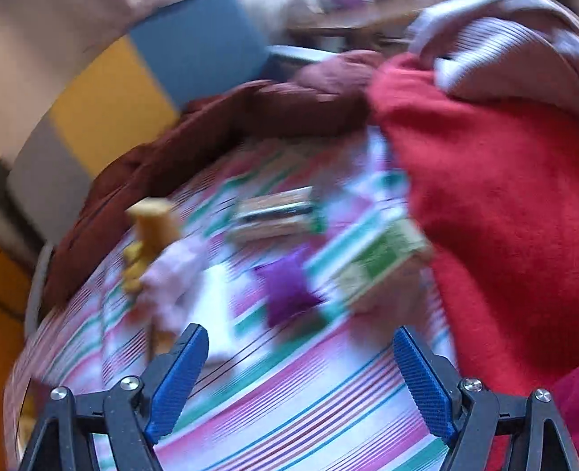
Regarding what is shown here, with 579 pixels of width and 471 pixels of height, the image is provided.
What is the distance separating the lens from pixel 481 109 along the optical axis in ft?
0.588

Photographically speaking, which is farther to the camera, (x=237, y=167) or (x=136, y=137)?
(x=136, y=137)

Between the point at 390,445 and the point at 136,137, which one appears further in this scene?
the point at 136,137

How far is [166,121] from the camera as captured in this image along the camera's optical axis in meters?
0.776

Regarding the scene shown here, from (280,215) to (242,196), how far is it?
0.286ft

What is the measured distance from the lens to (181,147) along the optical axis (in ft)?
1.231

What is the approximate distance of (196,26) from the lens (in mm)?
654

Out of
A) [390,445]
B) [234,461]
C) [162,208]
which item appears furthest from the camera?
[162,208]

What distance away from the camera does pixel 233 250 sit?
0.297 m

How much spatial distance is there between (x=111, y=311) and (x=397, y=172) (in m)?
0.404

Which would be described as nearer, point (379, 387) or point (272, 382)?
point (379, 387)

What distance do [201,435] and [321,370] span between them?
0.410 ft

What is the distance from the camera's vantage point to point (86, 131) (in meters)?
0.686

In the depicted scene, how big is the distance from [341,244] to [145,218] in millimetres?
204

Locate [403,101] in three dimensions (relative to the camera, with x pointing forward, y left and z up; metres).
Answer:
(0.234, -0.112, 0.136)

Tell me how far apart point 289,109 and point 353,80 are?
10.4 centimetres

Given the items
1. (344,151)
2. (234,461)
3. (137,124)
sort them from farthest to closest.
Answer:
1. (137,124)
2. (344,151)
3. (234,461)

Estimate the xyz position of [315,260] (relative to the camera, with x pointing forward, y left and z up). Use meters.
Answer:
(0.250, -0.024, -0.023)

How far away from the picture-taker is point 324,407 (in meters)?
0.168

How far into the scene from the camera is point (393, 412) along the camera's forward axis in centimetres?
14.6

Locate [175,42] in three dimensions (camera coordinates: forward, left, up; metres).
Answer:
(0.658, 0.367, 0.620)

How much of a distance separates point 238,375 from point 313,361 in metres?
0.068

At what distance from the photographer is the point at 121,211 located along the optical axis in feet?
1.296
